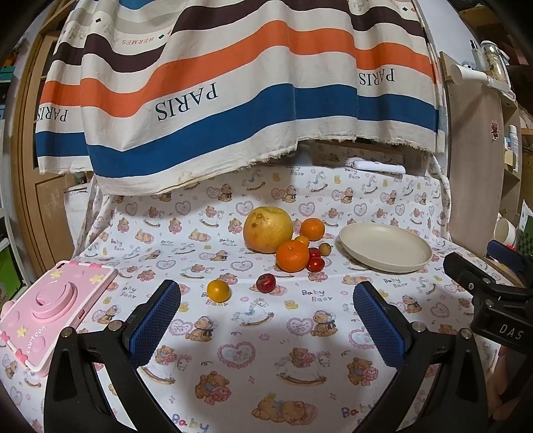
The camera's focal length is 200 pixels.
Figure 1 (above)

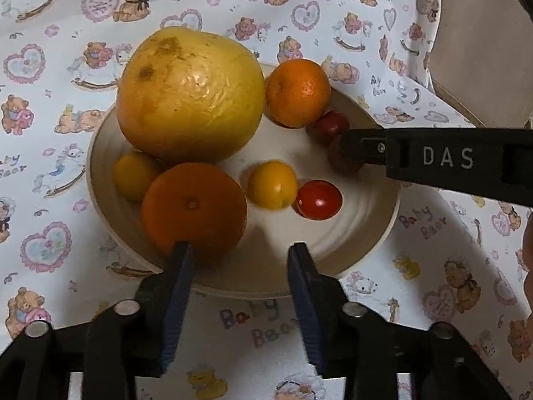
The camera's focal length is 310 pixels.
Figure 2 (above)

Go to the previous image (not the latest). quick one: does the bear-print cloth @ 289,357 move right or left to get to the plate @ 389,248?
right

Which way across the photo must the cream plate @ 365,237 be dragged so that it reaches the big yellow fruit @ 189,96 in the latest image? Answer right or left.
left

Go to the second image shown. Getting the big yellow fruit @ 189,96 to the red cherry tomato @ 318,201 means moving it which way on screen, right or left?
right

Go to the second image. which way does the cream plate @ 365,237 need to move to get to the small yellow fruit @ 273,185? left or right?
left

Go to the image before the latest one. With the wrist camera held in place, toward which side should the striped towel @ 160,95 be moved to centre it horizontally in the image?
right

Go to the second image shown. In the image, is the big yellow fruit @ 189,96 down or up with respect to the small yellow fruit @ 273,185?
up

